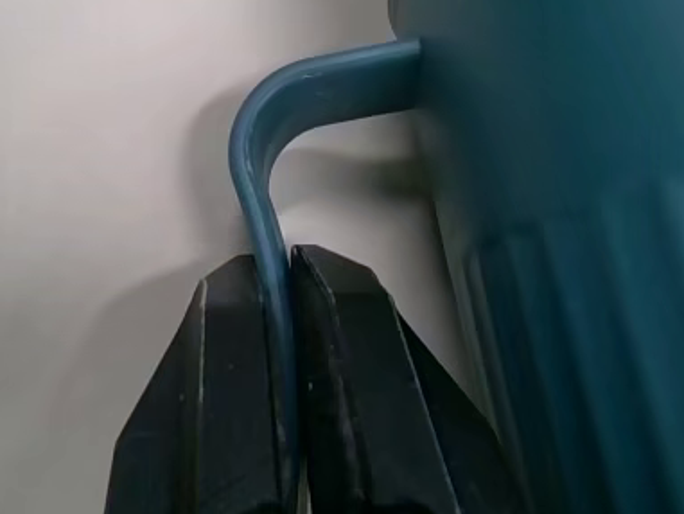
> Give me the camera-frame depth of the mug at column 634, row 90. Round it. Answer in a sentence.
The depth of the mug at column 634, row 90 is 8 cm.
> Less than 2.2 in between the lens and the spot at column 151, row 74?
no
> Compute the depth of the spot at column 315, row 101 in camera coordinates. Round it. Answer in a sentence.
The distance from the camera to the spot at column 315, row 101 is 10 cm.
